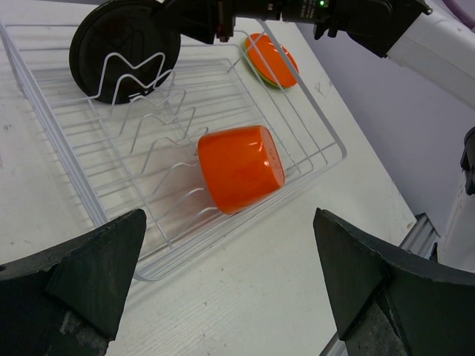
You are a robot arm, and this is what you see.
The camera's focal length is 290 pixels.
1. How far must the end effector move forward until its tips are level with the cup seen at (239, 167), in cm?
15.5
